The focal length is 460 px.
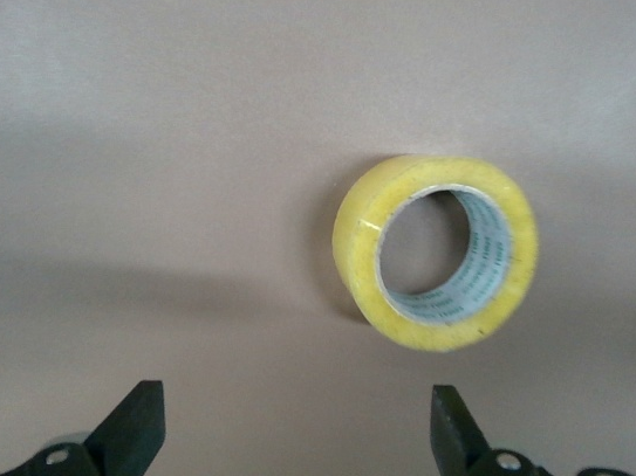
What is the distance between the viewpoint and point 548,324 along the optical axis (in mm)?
316

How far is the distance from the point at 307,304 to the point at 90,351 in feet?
0.439

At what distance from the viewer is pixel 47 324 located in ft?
0.881

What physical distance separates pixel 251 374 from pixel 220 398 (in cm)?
2.5

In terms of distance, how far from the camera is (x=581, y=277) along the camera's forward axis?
31.3 centimetres

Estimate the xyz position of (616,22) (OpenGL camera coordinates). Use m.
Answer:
(0.188, 0.135, -0.279)

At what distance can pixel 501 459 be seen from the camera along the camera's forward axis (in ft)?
0.343

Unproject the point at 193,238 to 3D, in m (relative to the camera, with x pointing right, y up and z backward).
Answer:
(-0.073, 0.000, -0.270)

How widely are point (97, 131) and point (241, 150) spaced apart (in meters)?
0.079

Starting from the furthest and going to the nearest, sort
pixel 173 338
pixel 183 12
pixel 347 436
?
pixel 347 436 > pixel 173 338 > pixel 183 12

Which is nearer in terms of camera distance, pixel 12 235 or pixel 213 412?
pixel 12 235

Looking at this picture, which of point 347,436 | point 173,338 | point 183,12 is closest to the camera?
point 183,12

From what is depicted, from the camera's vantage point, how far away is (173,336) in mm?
280

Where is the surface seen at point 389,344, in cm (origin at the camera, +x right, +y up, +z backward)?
(4.8, -7.1, -30.3)

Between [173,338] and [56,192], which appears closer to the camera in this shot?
[56,192]

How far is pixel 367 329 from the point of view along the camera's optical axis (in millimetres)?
298

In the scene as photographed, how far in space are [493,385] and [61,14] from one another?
35.1cm

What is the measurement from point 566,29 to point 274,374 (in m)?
0.284

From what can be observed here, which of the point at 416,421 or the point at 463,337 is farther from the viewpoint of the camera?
the point at 416,421

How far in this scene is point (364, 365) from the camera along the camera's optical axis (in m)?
0.303

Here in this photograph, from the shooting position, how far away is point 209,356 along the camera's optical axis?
286 millimetres

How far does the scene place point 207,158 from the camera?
26.2cm

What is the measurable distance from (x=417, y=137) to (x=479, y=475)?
0.212 m
